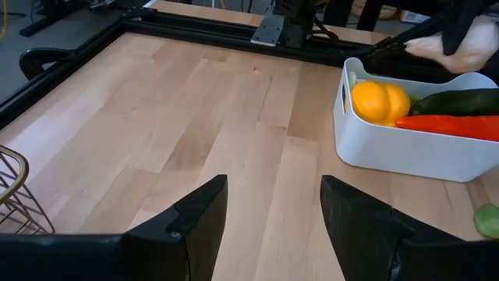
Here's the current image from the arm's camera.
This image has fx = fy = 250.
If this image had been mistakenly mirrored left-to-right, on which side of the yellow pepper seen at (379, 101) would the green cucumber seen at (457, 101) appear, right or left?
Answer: left
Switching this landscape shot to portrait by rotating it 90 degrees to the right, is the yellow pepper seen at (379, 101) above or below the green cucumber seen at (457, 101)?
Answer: above
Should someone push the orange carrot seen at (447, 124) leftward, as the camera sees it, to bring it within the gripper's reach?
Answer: yes
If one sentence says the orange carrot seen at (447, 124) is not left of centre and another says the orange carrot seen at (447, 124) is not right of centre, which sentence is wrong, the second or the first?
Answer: the second
